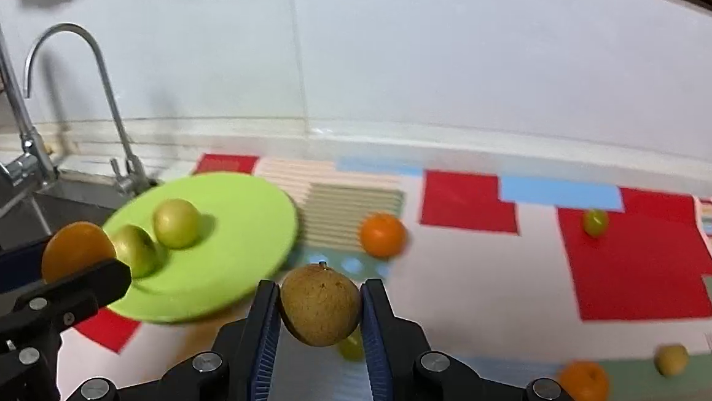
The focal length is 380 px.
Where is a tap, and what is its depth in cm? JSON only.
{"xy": [134, 182], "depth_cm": 46.2}
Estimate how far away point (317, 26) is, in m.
0.389
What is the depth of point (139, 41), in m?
0.462
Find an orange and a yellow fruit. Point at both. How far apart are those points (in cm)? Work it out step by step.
Orange: at (80, 243), depth ~ 13.5 cm
Yellow fruit: at (319, 302), depth ~ 10.3 cm
Offset across the image ~ 10.1 cm
Depth offset = 13.5 - 10.3 = 3.2 cm
Straight-line distance = sqrt(offset across the image**2 + depth offset**2) = sqrt(10.1**2 + 3.2**2) = 10.6 cm
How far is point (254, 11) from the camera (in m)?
0.397
